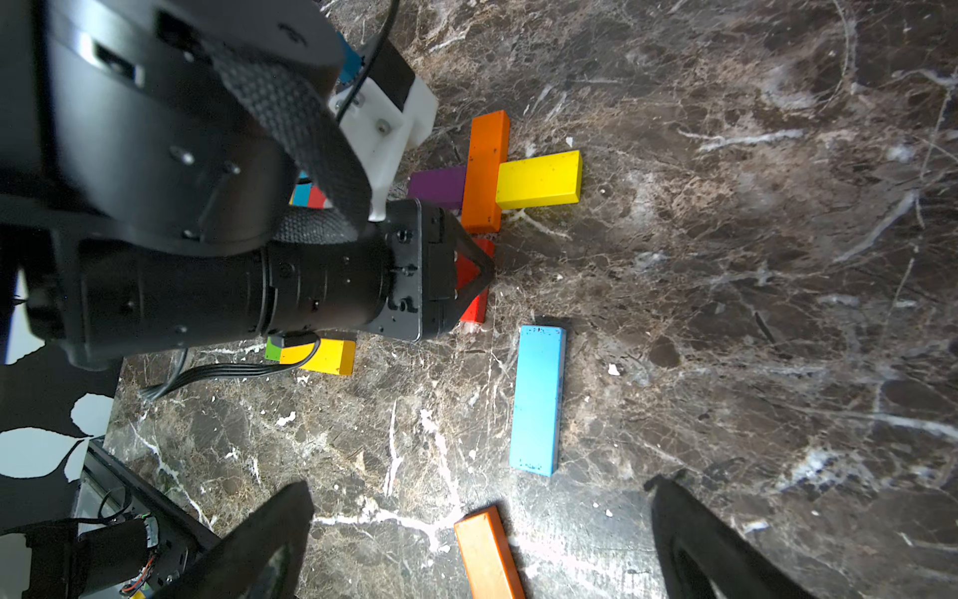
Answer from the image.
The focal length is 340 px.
the yellow block at pixel (537, 181) L/R - right
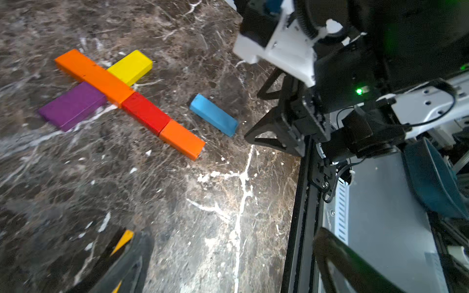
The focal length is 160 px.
the purple block at pixel (70, 108) L/R - left
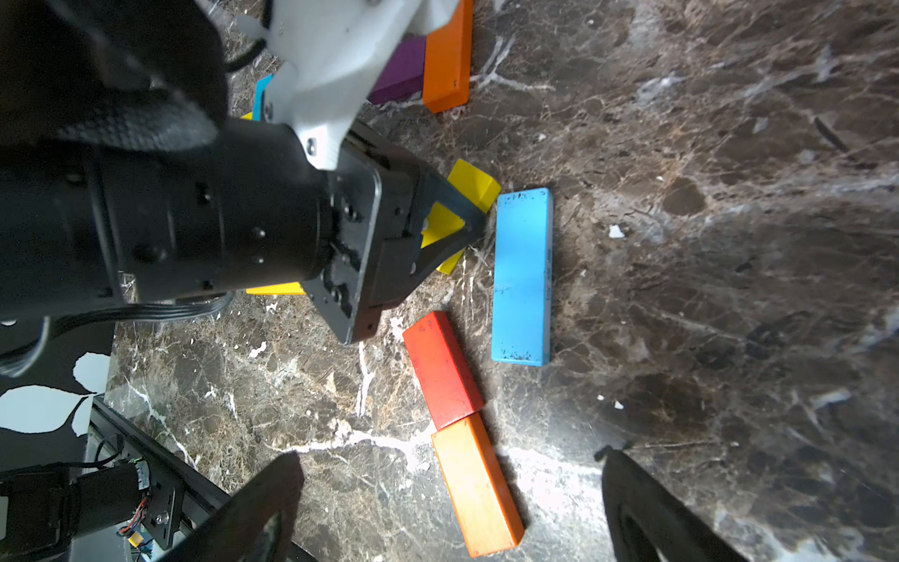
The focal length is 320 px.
the cyan block at pixel (522, 274) L/R - right
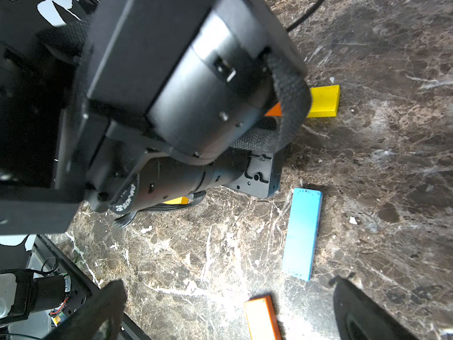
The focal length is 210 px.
the end orange block at pixel (265, 334) L/R - right
